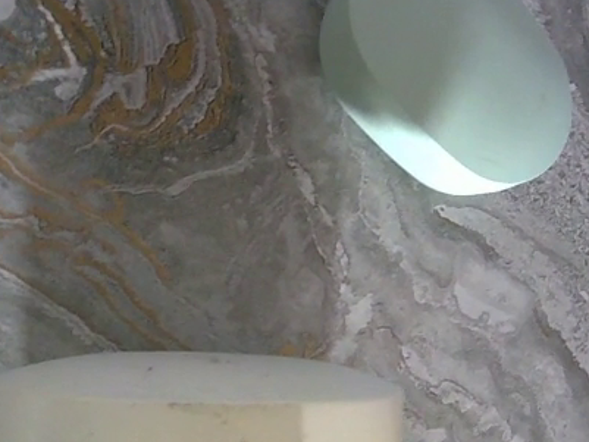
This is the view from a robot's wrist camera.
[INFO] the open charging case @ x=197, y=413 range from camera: 2.6 inches
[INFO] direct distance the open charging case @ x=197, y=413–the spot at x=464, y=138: 3.0 inches
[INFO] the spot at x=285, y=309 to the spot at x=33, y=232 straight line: 2.1 inches
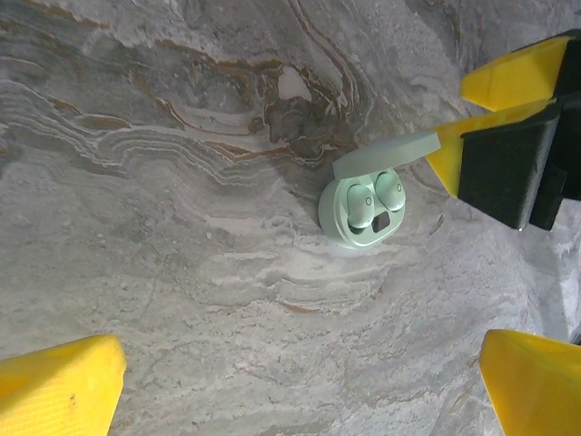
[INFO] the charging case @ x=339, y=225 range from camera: 6.8 inches
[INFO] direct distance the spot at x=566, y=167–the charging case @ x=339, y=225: 4.0 inches
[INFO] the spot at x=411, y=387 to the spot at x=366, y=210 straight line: 5.1 inches
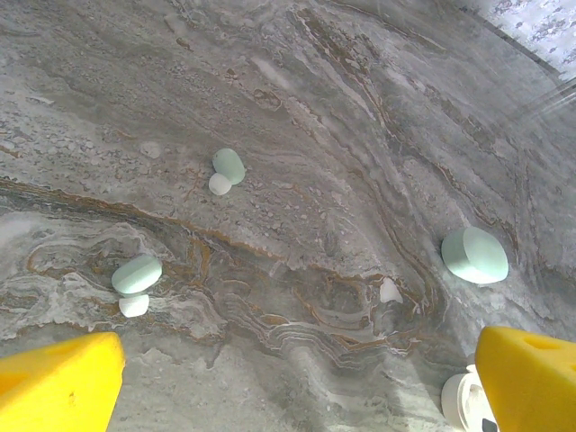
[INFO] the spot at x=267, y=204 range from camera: 8.6 inches
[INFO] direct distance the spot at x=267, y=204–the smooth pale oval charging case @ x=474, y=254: 6.7 inches
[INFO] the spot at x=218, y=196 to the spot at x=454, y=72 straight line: 14.3 inches
